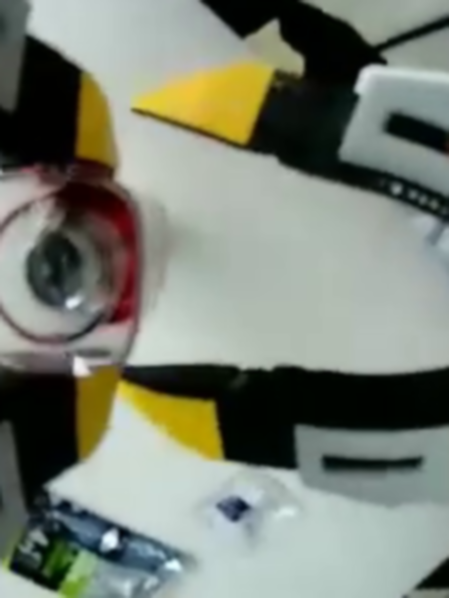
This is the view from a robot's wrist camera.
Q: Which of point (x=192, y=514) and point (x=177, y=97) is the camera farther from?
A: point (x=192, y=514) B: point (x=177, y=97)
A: A
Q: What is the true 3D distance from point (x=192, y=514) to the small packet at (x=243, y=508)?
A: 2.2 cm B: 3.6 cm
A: B
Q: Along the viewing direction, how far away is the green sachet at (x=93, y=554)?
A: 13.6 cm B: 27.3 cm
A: B
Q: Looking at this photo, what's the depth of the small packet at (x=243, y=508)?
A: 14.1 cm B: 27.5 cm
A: B
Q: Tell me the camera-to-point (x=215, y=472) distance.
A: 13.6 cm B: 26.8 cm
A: B
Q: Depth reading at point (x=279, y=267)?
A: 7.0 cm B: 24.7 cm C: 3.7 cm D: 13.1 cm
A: B
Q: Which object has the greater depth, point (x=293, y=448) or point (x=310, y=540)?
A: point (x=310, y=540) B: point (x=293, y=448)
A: A
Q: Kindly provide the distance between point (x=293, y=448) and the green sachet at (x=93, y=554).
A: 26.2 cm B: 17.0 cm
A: A
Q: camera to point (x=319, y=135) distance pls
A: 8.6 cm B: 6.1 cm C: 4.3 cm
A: A
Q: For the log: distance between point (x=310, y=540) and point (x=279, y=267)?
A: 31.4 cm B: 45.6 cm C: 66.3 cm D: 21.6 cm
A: D
